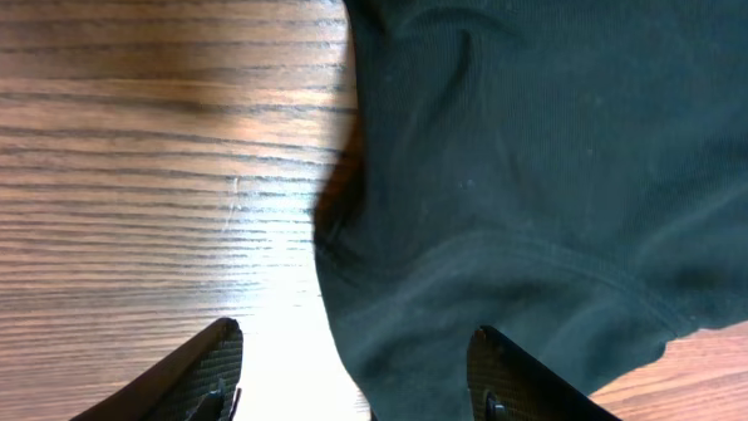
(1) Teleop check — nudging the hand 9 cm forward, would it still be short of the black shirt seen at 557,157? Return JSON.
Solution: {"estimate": false}
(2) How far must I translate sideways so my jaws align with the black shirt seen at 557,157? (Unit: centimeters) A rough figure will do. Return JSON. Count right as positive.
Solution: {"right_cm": 7}
